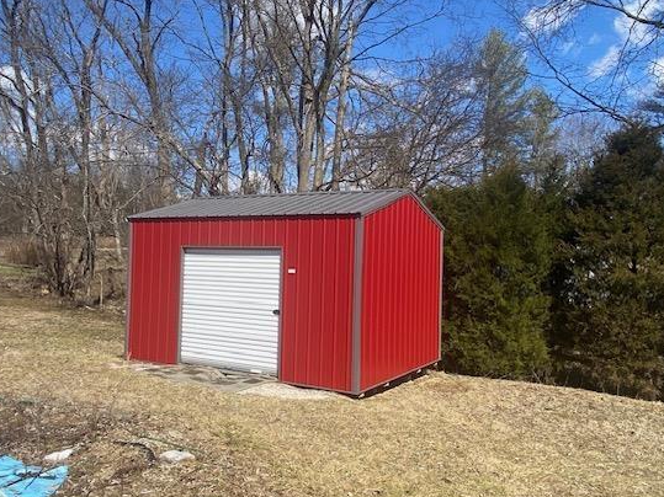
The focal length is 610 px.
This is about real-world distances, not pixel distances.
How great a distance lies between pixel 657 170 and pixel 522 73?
290 inches

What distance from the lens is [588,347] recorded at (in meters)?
8.91

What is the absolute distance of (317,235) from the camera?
7.52 metres

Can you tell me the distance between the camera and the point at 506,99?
62.0 ft

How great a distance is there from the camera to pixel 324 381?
733 cm

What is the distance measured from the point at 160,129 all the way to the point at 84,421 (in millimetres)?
11530

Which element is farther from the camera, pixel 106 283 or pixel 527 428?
pixel 106 283

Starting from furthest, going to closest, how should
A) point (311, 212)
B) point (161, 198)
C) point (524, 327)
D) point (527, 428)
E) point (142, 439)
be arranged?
1. point (161, 198)
2. point (524, 327)
3. point (311, 212)
4. point (527, 428)
5. point (142, 439)

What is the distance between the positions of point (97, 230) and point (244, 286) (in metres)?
11.6

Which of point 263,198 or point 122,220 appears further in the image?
point 122,220

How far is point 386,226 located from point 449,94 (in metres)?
8.86

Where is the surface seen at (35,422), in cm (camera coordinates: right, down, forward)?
(-255, 150, 529)

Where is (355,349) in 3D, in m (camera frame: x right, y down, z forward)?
(0.27, 1.18, 7.12)

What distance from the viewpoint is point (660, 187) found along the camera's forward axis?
8.56 meters

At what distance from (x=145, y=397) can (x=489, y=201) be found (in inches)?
230

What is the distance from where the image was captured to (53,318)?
1447 centimetres

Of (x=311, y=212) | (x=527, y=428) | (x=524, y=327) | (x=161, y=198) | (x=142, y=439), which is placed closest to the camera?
(x=142, y=439)

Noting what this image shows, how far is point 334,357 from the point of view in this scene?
7.26 m

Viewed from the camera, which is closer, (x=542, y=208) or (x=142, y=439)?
(x=142, y=439)

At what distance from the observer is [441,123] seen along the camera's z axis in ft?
51.1

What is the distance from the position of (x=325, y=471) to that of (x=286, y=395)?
2519mm

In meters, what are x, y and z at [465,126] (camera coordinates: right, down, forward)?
(3.41, -3.14, 15.73)

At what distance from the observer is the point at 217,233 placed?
27.8 ft
